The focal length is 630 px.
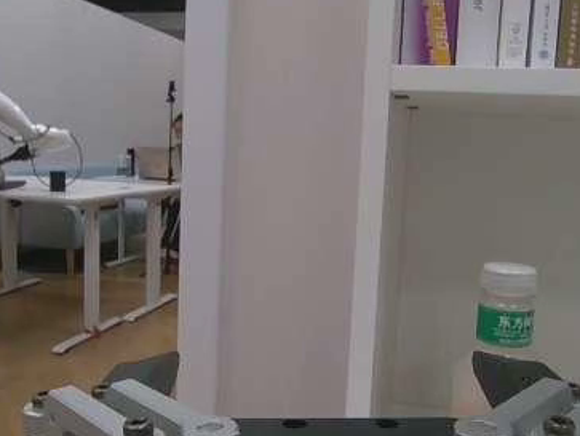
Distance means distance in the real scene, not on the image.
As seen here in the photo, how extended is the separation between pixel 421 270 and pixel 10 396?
7.427 ft

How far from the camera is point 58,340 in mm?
3160

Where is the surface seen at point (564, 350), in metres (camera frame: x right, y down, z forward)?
(0.292, 0.141, 0.663)

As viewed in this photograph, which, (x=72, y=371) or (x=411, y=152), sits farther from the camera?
(x=72, y=371)

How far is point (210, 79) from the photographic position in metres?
0.73

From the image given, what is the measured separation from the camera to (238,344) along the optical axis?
0.77 metres

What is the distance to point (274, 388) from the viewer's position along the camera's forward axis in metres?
0.76

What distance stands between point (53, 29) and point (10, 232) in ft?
6.60

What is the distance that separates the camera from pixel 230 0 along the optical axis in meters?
0.71

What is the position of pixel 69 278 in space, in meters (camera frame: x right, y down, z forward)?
(-1.575, 0.433, 4.483)

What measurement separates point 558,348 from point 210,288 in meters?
0.40

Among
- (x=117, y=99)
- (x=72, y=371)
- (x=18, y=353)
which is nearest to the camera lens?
(x=72, y=371)

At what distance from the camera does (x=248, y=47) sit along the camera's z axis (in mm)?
725

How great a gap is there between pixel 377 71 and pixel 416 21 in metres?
0.08

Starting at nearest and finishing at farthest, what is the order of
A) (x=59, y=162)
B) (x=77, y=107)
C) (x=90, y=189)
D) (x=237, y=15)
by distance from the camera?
(x=237, y=15) < (x=90, y=189) < (x=59, y=162) < (x=77, y=107)

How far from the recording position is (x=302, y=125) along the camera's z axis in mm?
719

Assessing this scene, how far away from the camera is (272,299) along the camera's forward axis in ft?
2.47

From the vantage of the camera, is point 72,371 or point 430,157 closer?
point 430,157

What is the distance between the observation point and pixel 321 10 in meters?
0.70

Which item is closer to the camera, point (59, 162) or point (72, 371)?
point (72, 371)

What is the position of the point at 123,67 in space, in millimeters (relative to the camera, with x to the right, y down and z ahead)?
(-1588, -1436, 5999)

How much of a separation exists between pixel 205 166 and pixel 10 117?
232.0 cm

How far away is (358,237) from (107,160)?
222.13 inches
